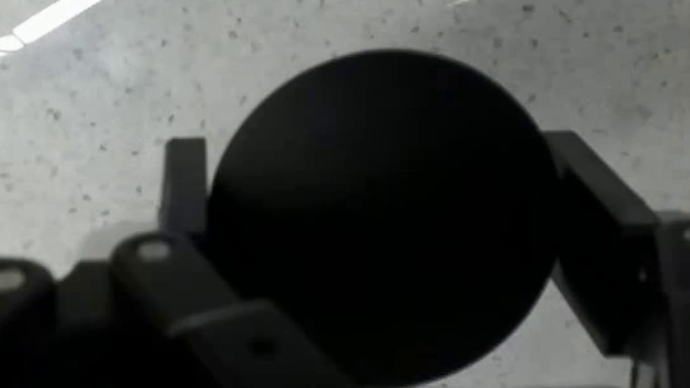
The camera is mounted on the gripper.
**Tell me how far into the scene the black knob at <383, 220> sits, measured from the camera.**
Approximately 0.152 meters.

**How much farther away does the surface at <610, 134> sit than the surface at <1, 74>?**
by 0.040 meters

**Length of the straight line joining the surface at <116, 190> and the black knob at <383, 220>?**
I get 0.150 meters.

**In terms of distance from the camera, does the surface at <466, 95> exceed the surface at <117, 160>? True or false?**
False.

**Between the surface at <1, 74> and the surface at <466, 95>, what's the distance?**
Somewhere around 0.160 meters.

